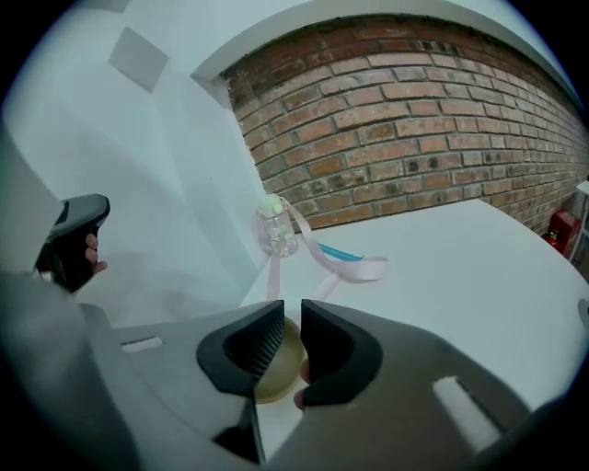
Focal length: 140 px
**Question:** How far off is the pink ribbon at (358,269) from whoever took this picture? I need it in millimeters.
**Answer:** 226 millimeters

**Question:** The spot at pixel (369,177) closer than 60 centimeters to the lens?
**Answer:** yes

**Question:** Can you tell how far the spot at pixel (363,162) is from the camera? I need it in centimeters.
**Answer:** 37.0 centimeters

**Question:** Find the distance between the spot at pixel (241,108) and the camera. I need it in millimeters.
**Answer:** 372 millimeters

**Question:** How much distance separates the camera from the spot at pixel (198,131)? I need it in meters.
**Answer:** 0.276 meters

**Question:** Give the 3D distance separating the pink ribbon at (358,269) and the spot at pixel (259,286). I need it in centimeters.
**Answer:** 23.6 centimeters

